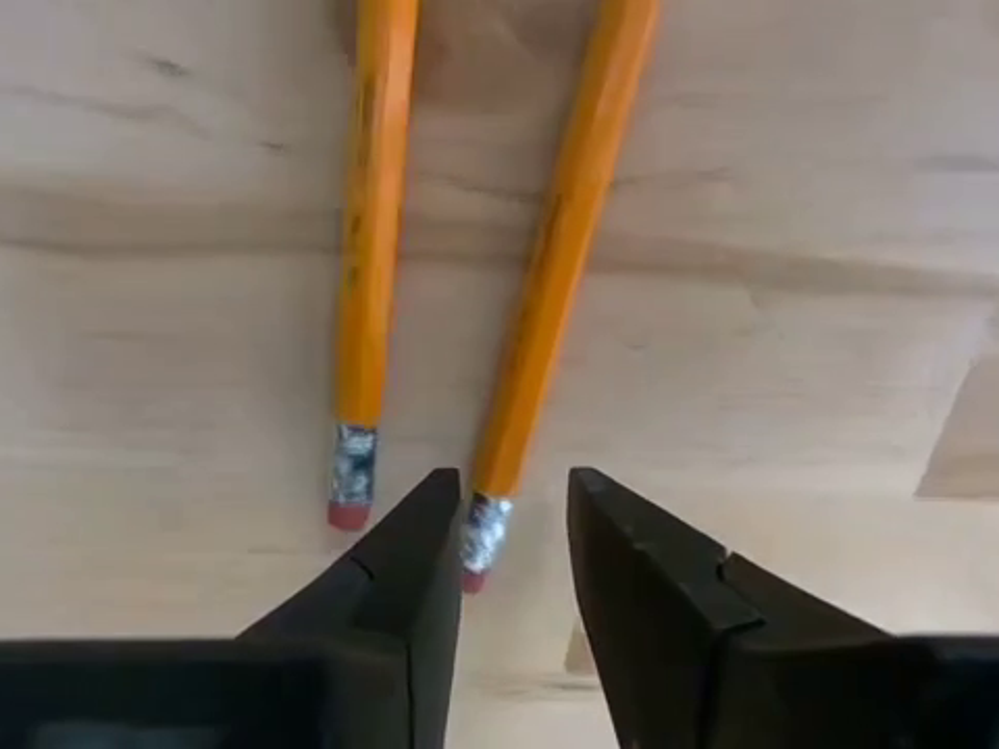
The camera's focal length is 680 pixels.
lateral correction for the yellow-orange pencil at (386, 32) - 2.0 centimetres left
